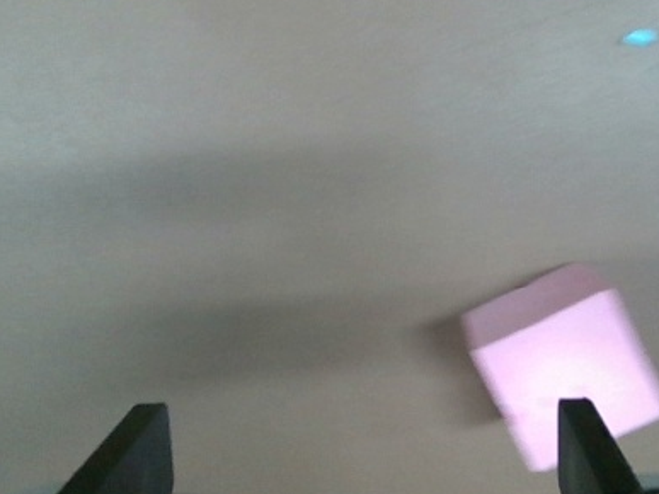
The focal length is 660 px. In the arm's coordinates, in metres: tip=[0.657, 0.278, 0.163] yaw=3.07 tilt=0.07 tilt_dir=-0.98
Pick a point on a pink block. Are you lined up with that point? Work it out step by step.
Pink block: pixel (554, 339)
Spot straight below the gripper: (399, 267)
Error right in the image ≈ 0.066 m
Error up in the image ≈ -0.018 m
Image right, in the arm's axes = (cos(yaw), sin(yaw)) = (cos(3.07), sin(3.07)) = (-0.997, 0.072)
Image up, in the arm's axes = (-sin(yaw), cos(yaw)) = (-0.072, -0.997)
Move = error right × image right + error up × image up = 0.066 × (-0.997, 0.072) + (-0.018) × (-0.072, -0.997) = (-0.065, 0.023) m
Target = tip + move = (0.657, 0.278) + (-0.065, 0.023) = (0.592, 0.301) m
Distance to move = √((-0.065)² + 0.023²) = 0.069 m
Lined up (within 0.02 m)? 0.069 ≥ 0.02, so no
